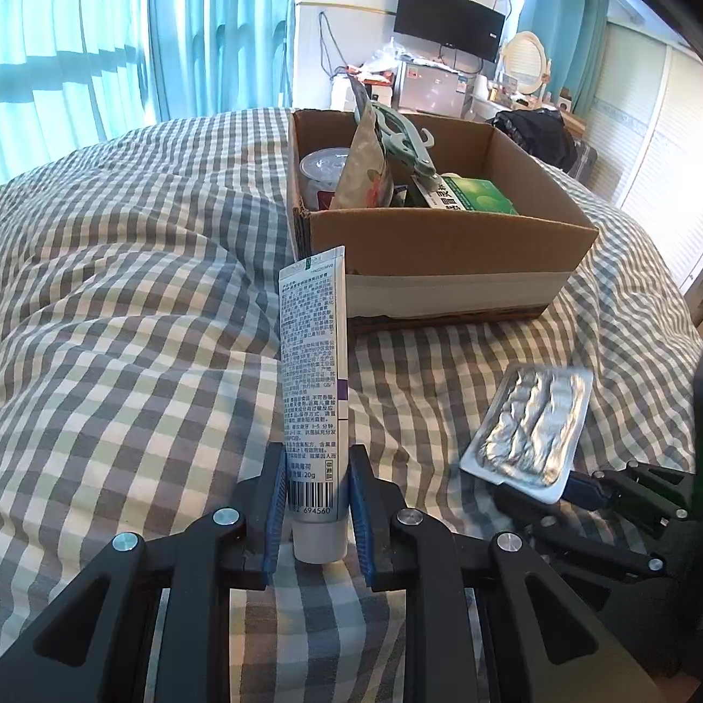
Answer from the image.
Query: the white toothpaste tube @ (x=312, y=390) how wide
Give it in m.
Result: I'd put it at 0.023 m.
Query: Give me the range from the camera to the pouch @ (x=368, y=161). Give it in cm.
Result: I'd say 18.1 cm.
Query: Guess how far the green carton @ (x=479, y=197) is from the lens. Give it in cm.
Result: I'd estimate 21.0 cm.
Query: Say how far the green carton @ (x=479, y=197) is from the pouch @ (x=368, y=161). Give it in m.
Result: Roughly 0.098 m.
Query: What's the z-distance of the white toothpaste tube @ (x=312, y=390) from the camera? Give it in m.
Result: Maybe 0.112 m.
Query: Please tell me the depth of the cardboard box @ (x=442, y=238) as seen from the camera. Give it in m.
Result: 0.167 m, roughly.
